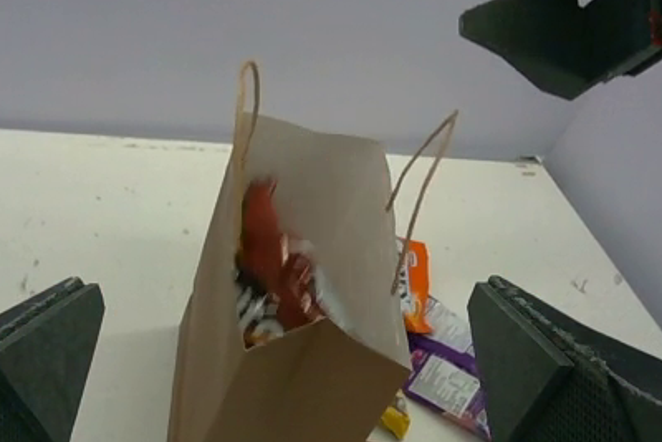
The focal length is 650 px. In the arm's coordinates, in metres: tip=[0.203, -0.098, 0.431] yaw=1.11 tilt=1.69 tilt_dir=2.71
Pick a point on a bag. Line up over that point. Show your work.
Bag: pixel (272, 419)
Where the gripper would land: below the image
Offset right in the image ≈ 0.056 m
Offset up in the image ≈ 0.119 m
Image right, in the arm's axes = (cos(yaw), sin(yaw)) = (cos(1.11), sin(1.11)) = (0.445, 0.896)
Image up, in the arm's axes = (-sin(yaw), cos(yaw)) = (-0.896, 0.445)
Move = offset right * image right + offset up * image up = 0.056 * (0.445, 0.896) + 0.119 * (-0.896, 0.445) = (-0.082, 0.103) m
New position = tip + move = (0.203, -0.098) + (-0.082, 0.103) = (0.121, 0.005) m
Length of the move = sqrt((-0.082)^2 + 0.103^2) = 0.132 m
Already lined up (within 0.02 m)? 0.132 >= 0.02, so no
